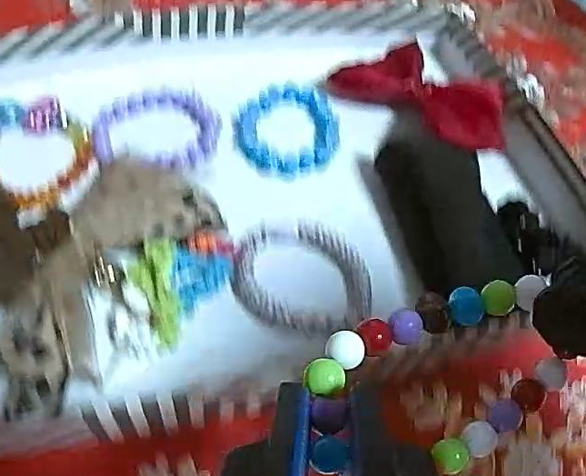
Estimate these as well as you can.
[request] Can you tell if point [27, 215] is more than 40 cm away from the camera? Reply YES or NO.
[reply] NO.
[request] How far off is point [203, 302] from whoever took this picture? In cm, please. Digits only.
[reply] 23.2
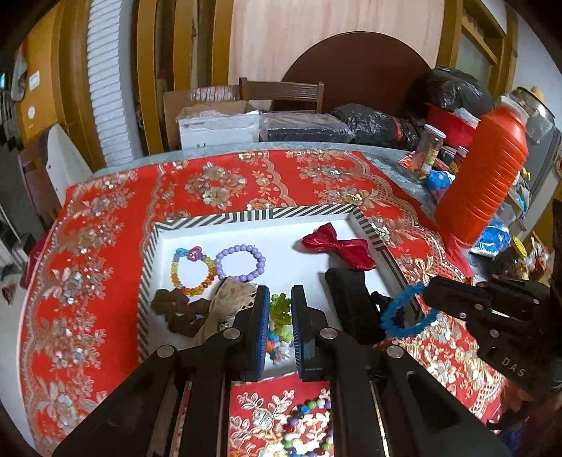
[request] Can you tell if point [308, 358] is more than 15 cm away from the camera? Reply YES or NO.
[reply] NO.
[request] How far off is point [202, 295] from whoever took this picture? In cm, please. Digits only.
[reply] 25.0
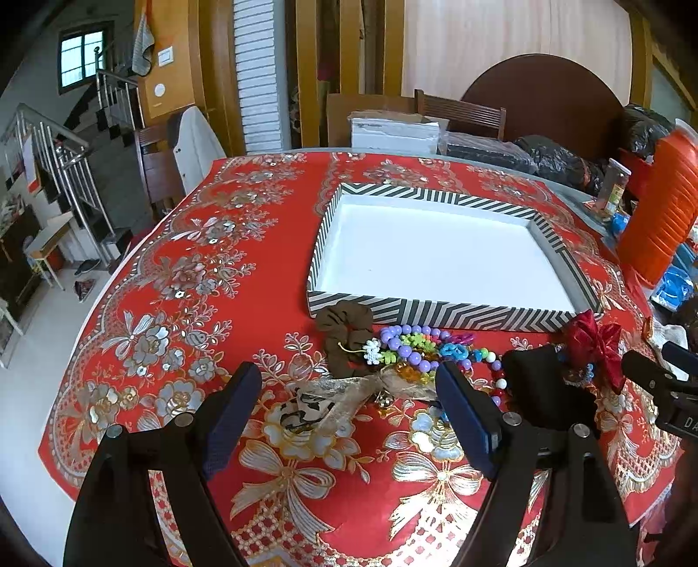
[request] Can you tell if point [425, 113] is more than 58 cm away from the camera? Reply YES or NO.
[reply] YES.
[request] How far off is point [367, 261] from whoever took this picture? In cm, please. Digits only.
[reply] 30.1
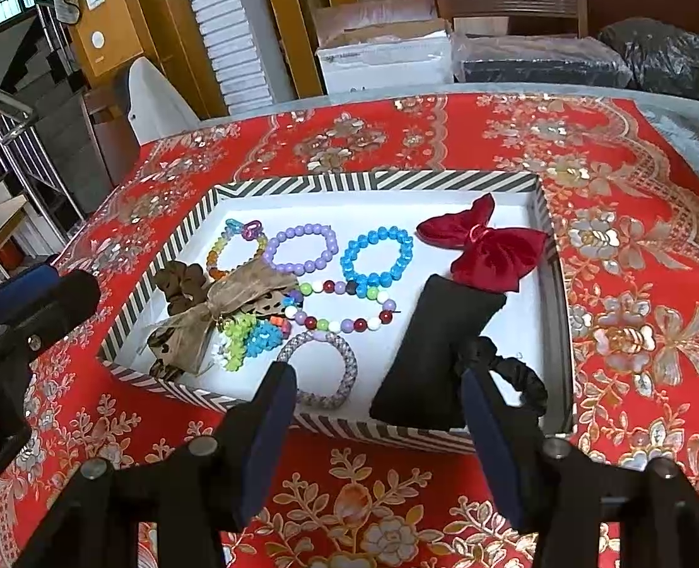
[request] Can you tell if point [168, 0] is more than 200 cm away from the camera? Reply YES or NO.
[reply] NO.
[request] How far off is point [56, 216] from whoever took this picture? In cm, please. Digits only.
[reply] 187.8
